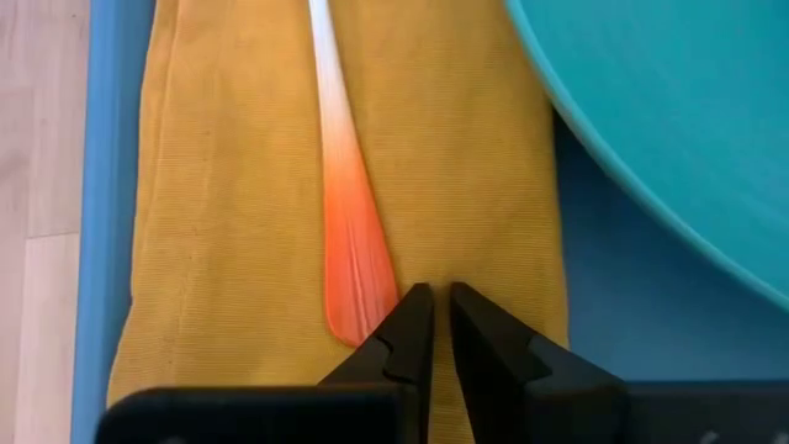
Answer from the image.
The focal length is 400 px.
Where would the orange-yellow napkin at (234, 185) land, top or bottom, once the image is given a quarter-turn counterclockwise?
Answer: Bottom
With pixel columns counted from the left edge, is the centre column minus the orange-yellow napkin at (234, 185)'s column positive or negative?
Answer: Positive
